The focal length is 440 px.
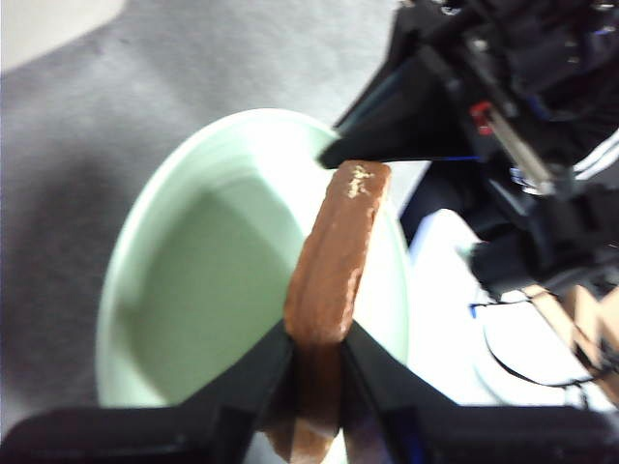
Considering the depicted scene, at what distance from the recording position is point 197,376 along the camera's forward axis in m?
0.181

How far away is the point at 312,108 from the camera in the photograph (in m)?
0.420

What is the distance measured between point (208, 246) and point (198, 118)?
159mm

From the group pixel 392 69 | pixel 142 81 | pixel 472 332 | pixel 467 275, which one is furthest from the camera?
pixel 467 275

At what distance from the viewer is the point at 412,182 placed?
49.3 cm

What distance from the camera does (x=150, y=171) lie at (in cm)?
28.2

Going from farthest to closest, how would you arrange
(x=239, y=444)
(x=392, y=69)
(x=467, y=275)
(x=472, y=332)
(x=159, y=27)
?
(x=467, y=275), (x=472, y=332), (x=159, y=27), (x=392, y=69), (x=239, y=444)

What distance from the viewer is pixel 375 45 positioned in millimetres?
550

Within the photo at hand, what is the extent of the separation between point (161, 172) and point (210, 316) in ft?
0.228

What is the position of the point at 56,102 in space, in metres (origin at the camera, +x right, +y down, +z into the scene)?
(-0.152, -0.076, 0.258)

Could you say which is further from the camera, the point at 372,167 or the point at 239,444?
the point at 372,167

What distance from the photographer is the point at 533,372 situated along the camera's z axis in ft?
1.628

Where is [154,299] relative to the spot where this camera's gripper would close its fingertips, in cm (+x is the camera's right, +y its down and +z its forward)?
(-6.3, -0.1, 3.8)

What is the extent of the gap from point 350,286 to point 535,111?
12.0 cm

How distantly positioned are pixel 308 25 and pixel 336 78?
64 mm

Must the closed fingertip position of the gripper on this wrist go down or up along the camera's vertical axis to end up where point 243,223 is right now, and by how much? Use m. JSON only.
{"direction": "up", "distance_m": 0.031}

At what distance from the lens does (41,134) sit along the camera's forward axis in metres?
0.246

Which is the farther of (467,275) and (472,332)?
(467,275)

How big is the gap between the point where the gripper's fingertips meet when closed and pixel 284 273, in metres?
0.098

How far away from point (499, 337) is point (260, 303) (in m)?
0.351

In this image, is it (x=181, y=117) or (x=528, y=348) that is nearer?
(x=181, y=117)

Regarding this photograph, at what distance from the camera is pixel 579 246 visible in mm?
388

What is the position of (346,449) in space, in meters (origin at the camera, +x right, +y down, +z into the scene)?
(0.007, 0.053, 0.108)

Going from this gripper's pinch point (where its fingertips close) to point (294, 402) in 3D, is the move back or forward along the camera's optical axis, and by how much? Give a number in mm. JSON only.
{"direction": "back", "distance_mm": 21}

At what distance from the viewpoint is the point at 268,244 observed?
0.733 feet

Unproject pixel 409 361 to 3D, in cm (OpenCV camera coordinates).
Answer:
(5.0, 6.9, 23.7)

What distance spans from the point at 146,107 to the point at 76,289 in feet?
0.438
